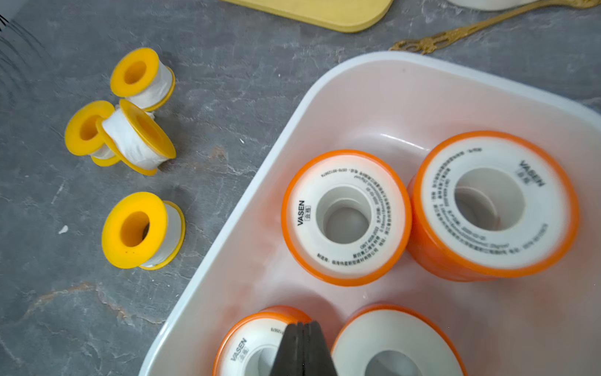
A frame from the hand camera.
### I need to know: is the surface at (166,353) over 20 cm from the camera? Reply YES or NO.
NO

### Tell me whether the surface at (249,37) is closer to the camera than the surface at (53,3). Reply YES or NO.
YES

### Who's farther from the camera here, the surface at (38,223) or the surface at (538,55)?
The surface at (38,223)

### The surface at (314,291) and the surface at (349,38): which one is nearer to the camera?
The surface at (314,291)

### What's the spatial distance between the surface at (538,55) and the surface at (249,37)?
25.7 cm

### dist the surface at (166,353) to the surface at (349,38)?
26.6 cm

